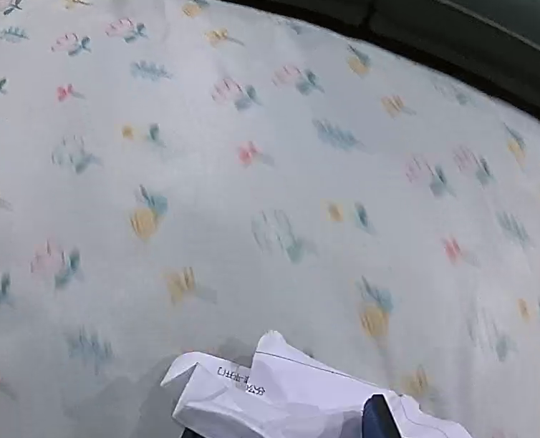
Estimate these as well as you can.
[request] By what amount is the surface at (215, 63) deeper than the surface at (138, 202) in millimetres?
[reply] 39 millimetres
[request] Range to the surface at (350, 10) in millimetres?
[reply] 597 millimetres
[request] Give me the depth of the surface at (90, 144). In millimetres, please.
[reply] 184 millimetres
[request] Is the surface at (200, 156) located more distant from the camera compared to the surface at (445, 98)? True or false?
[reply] false
